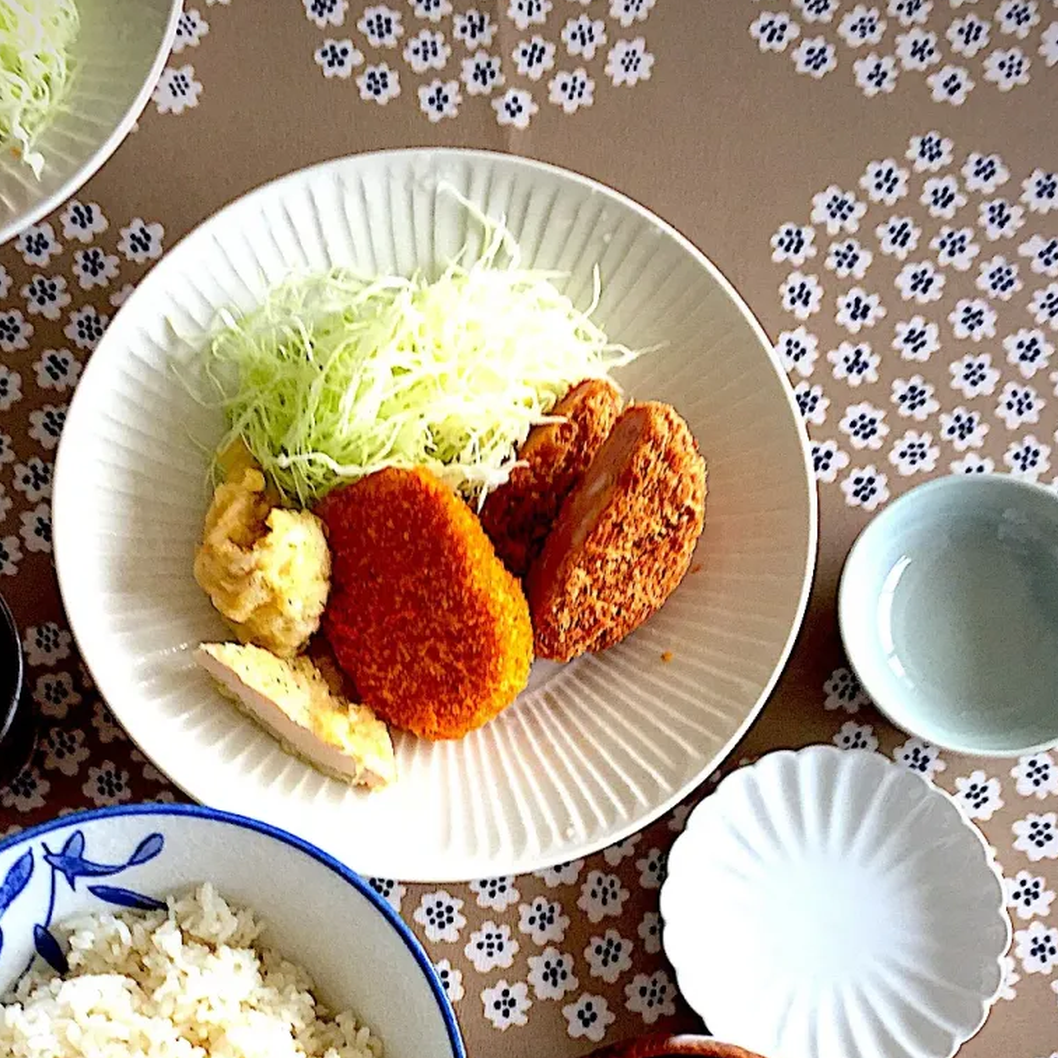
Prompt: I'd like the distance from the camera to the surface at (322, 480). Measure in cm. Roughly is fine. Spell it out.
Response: fifty-seven centimetres

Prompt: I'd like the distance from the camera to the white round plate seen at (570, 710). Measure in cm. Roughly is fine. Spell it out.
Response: fifty-seven centimetres

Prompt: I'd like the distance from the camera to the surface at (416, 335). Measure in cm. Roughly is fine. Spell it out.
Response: fifty-seven centimetres

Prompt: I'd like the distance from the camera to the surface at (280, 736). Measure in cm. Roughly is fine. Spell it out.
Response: fifty-five centimetres

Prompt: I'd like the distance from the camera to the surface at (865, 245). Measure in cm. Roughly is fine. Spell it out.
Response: sixty centimetres

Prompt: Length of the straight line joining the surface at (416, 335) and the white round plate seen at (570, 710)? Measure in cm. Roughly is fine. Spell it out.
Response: twelve centimetres

